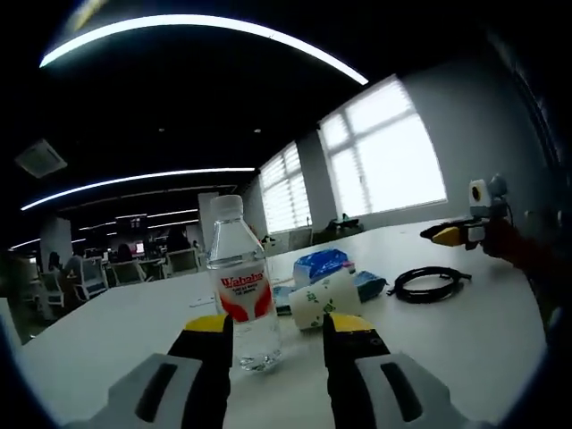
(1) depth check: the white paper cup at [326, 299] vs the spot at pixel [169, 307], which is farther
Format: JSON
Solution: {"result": "spot at pixel [169, 307]"}
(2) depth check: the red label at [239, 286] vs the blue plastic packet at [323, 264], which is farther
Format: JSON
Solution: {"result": "blue plastic packet"}
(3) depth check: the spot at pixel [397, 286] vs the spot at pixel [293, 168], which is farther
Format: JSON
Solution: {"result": "spot at pixel [293, 168]"}
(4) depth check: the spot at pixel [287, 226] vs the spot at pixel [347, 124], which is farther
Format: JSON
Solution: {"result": "spot at pixel [287, 226]"}
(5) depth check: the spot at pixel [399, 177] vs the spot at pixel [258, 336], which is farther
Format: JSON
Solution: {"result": "spot at pixel [399, 177]"}
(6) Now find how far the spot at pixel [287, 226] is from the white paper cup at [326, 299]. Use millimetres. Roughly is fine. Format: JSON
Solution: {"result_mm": 4176}
